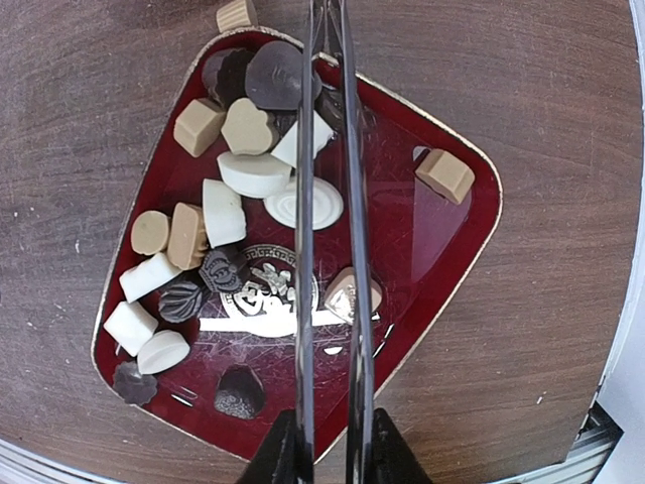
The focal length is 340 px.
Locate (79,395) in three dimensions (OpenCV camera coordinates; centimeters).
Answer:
(-20.8, 13.1, 21.3)

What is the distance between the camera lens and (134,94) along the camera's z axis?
0.159 m

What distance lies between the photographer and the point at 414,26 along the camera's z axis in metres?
0.152

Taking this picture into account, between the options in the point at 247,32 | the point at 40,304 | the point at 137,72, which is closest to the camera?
the point at 247,32

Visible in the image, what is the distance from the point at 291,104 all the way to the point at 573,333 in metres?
0.241

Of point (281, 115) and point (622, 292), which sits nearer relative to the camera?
point (281, 115)

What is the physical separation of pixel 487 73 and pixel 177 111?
0.162m

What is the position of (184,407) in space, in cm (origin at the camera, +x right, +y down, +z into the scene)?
(-9.9, 11.7, 20.5)

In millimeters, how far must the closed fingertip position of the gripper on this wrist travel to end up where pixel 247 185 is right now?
102

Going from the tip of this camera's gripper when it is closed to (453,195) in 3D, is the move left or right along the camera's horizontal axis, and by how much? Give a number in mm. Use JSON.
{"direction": "right", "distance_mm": 57}

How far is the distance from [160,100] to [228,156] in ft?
0.191

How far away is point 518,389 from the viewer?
210mm

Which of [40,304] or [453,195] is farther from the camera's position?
[40,304]

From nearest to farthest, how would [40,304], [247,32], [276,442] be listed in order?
[276,442]
[247,32]
[40,304]

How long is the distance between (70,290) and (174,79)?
158 mm

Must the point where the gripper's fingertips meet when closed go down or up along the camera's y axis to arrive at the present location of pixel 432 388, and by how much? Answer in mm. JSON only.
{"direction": "down", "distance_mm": 45}

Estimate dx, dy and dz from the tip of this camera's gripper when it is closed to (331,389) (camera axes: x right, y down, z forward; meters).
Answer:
(0.001, 0.041, 0.111)

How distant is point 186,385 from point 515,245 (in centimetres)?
22.7

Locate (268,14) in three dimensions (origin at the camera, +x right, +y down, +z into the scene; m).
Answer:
(-0.031, -0.117, 0.150)

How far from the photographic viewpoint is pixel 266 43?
0.133 m

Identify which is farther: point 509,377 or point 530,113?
point 509,377

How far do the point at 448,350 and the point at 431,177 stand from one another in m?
0.112

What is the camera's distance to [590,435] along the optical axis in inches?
10.09

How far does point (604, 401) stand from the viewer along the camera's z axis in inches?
8.86

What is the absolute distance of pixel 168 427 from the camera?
21.7 centimetres

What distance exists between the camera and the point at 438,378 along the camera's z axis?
20.5 cm

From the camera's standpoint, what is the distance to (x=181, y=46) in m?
0.153
